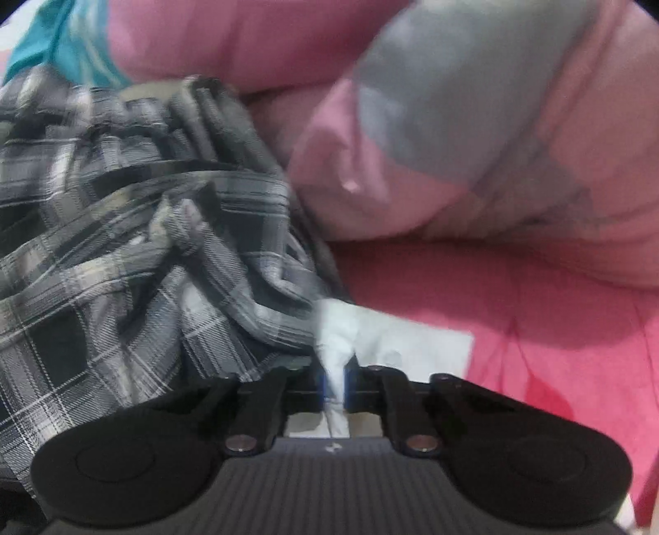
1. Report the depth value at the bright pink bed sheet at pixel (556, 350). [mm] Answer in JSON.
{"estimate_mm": 180}
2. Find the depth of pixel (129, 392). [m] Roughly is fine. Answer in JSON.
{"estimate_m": 0.12}
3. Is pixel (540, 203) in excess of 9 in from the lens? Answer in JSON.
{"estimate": false}
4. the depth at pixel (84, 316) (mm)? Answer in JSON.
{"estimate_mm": 113}
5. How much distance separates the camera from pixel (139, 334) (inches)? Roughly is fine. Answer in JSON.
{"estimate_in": 5}
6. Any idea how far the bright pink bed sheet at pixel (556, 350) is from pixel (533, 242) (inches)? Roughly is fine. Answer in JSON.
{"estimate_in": 4}
